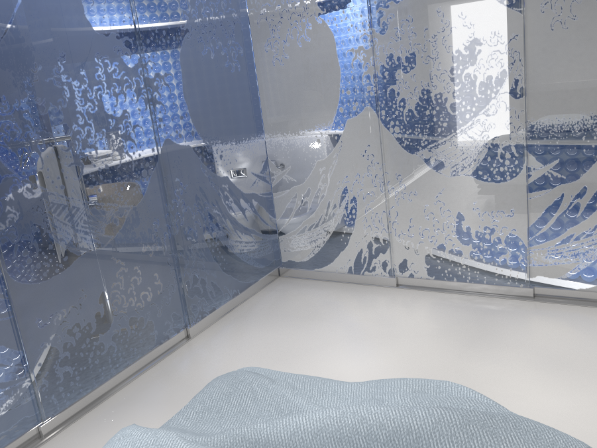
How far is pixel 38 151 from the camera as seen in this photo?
266cm

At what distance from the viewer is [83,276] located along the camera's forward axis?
2911 mm

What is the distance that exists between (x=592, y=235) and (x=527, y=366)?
3.07ft

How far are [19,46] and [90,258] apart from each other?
1049mm

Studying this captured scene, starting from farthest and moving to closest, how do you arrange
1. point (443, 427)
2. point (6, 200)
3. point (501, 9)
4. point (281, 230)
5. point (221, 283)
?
point (281, 230), point (221, 283), point (501, 9), point (6, 200), point (443, 427)

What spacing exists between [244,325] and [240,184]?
3.14ft

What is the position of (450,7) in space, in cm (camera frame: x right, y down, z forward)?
(85, -121, 331)

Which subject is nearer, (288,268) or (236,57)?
(236,57)

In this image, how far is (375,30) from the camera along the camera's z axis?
356cm

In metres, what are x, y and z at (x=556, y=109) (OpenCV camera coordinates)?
(1.40, -0.62, 3.22)

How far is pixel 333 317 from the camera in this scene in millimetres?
3653

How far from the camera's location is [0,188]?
8.24ft

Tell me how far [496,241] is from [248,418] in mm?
2220

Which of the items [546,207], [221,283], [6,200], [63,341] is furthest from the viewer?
[221,283]

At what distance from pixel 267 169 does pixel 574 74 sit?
207 centimetres

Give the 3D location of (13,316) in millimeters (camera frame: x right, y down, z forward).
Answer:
(-1273, 413, 2597)

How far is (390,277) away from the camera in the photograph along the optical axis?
13.1 feet

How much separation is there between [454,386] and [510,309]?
1.71 metres

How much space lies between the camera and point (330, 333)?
11.3 feet

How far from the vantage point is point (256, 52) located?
398 centimetres

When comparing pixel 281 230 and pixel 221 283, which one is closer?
pixel 221 283

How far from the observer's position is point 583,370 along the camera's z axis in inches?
110

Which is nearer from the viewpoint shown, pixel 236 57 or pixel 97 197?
pixel 97 197
